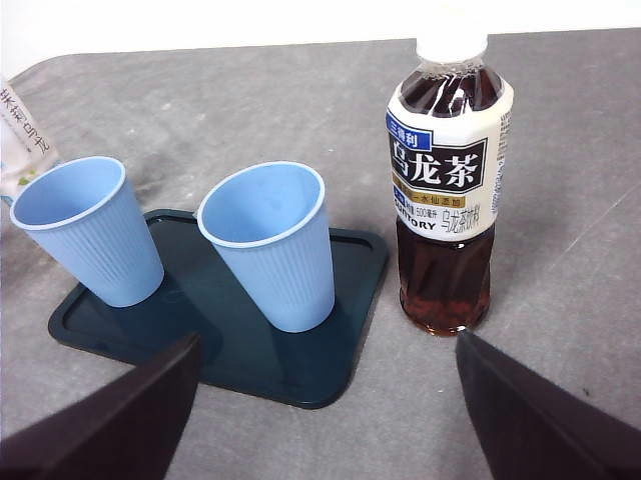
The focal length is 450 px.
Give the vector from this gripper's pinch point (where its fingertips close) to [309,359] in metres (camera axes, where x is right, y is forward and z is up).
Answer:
(-0.014, 0.194, -0.055)

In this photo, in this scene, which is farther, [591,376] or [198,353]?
[591,376]

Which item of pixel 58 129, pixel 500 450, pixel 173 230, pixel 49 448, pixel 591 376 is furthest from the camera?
pixel 58 129

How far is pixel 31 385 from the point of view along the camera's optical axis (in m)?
0.342

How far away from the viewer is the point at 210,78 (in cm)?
67.9

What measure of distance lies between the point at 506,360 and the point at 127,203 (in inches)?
11.95

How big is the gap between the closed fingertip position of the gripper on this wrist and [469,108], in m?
0.129

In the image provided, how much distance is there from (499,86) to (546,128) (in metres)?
0.297

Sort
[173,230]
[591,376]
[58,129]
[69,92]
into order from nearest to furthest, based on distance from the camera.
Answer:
[591,376] < [173,230] < [58,129] < [69,92]

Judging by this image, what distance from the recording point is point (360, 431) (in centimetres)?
28.0

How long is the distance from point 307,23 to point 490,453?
696 mm

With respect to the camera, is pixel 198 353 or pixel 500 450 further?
pixel 198 353

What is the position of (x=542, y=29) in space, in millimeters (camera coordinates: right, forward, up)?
(285, 605, 280)

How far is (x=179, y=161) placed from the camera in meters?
0.530

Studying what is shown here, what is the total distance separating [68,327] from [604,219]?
446mm

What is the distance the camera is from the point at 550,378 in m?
0.284

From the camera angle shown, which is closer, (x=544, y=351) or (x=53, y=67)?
(x=544, y=351)

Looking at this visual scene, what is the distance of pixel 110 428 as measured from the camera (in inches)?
3.15

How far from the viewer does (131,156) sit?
0.556 m

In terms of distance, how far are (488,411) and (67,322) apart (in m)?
0.375

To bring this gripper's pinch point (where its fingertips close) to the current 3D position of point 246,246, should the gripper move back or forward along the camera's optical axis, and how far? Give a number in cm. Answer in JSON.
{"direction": "forward", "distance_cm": 13.7}

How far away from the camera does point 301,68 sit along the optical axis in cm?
65.5

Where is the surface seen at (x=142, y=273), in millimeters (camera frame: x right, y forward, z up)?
(-150, 367, -28)

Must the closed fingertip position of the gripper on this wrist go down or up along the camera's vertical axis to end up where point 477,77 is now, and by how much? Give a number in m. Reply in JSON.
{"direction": "up", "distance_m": 0.100}

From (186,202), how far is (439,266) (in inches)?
11.89

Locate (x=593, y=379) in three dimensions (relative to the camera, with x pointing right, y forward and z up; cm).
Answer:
(16.3, 27.9, -8.7)

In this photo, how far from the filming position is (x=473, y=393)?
0.109 meters
